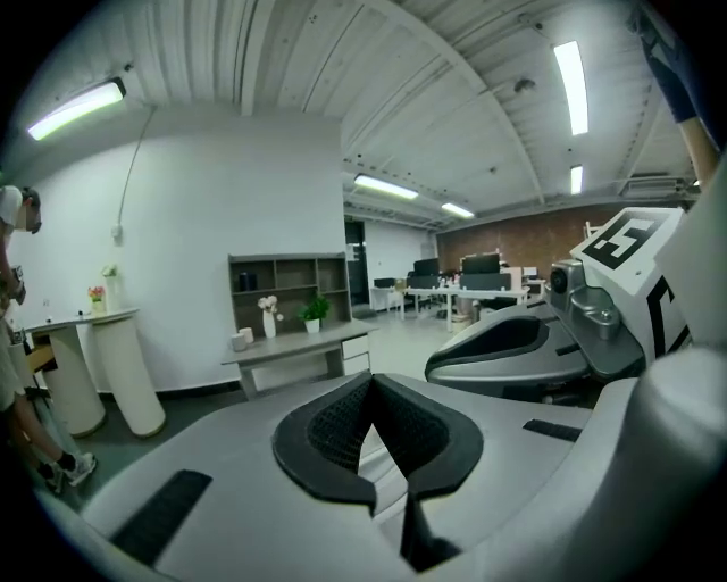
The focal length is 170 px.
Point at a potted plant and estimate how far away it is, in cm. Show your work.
Location: (314, 312)
Endpoints: (306, 327), (322, 296)
Span in the image = √((322 − 306)² + (327 − 296)²) = 35 px
Physical span ≈ 25.1 cm
Distance = focal length × physical span / span in the image = 170 × 25.1 / 35 = 121.9 cm
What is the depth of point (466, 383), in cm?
8.7
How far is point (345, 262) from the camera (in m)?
1.435
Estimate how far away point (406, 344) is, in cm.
256.3
